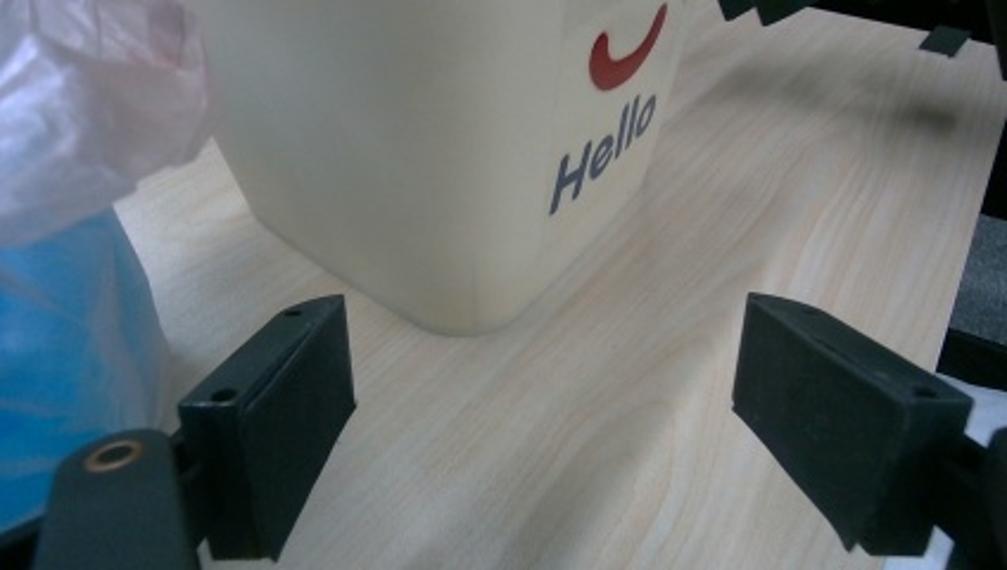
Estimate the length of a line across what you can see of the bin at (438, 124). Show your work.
Actual size: about 16.4 cm
Edge pixels: (231, 167), (644, 167)
Apparent size = 644 - 231 = 413 px
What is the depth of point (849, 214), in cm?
22.4
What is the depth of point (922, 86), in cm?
30.8
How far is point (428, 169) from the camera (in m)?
0.127
